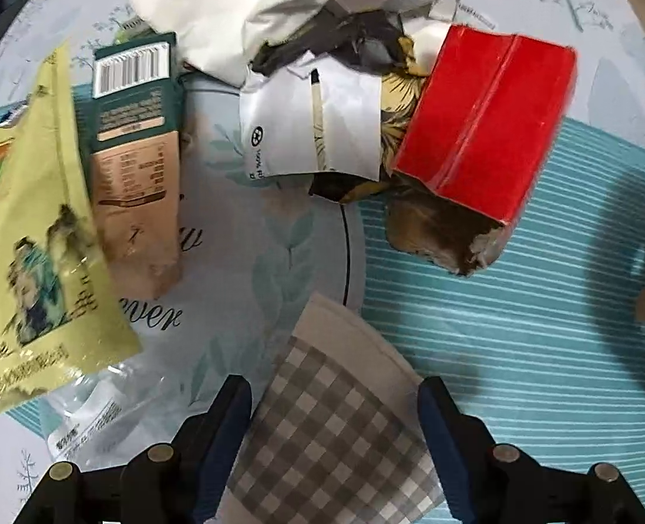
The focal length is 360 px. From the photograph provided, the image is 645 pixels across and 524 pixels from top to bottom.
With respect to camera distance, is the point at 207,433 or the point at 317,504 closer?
the point at 207,433

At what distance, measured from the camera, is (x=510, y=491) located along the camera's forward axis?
2.41 inches

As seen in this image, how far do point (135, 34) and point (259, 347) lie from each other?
0.227m

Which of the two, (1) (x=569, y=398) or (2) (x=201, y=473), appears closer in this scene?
(2) (x=201, y=473)

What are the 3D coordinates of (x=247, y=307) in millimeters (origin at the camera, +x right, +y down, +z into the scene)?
(-32, 19, 149)

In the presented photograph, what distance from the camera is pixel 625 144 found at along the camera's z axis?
0.149 metres

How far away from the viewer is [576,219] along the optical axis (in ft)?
0.471

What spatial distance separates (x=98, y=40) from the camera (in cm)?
20.3

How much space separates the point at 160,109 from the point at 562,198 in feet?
0.639

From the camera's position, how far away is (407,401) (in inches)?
4.66

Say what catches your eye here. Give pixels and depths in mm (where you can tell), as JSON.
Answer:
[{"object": "pouch", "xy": [12, 246]}, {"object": "cup", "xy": [329, 446]}, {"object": "box", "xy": [487, 117]}, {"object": "tablecloth", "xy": [523, 328], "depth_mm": 134}]

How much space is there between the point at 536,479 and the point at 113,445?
0.599ft

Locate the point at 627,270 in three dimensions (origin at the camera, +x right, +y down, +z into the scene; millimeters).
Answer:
(151, 1, 134)

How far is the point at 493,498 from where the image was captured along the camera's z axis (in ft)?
0.210

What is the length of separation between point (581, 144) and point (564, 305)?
0.088 m

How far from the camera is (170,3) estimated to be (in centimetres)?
12.7

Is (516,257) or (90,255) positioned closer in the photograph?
(90,255)

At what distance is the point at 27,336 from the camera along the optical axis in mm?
101
